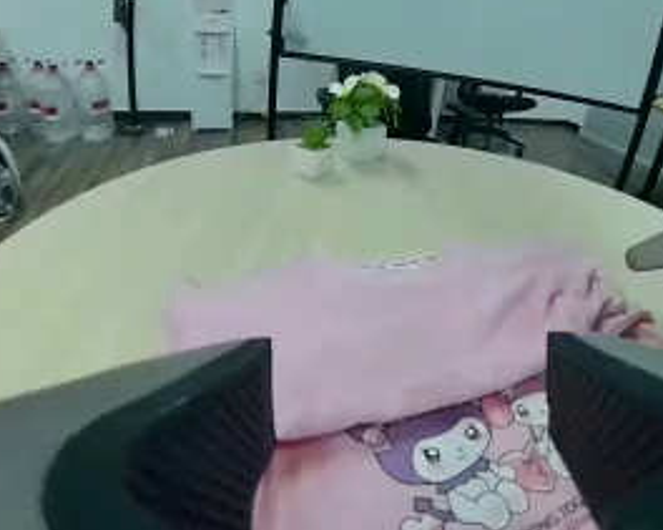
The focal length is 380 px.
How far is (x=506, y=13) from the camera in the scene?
2.707ft

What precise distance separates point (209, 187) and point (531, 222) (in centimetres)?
44.4

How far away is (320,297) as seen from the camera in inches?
12.98

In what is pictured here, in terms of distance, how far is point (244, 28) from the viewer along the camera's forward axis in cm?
241.8

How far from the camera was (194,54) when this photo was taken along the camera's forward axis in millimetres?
2354

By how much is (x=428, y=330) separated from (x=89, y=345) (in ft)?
0.869

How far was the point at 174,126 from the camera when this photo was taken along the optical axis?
270.8 cm

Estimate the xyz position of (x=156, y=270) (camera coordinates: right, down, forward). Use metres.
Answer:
(-0.167, 0.010, 0.367)

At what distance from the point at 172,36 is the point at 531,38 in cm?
248.4

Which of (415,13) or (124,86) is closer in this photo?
(415,13)

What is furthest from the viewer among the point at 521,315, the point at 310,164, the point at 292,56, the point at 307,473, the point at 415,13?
the point at 292,56

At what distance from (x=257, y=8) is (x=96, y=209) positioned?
102.39 inches

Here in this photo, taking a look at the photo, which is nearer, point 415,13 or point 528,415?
point 528,415

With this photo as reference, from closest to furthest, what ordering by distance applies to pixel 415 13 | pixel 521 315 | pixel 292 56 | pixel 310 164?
pixel 521 315 → pixel 310 164 → pixel 415 13 → pixel 292 56

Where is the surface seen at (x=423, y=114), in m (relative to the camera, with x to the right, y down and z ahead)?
(0.403, -0.668, 1.569)

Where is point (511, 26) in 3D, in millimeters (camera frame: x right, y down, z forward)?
(500, -662, 844)

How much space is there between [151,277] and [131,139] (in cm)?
259.3

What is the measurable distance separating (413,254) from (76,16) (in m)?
3.035

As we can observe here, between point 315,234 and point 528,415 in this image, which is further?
point 315,234

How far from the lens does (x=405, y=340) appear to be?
0.938ft

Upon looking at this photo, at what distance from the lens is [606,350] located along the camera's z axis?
6.8 cm

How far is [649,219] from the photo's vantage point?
19.57 inches

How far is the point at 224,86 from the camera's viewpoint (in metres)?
2.531
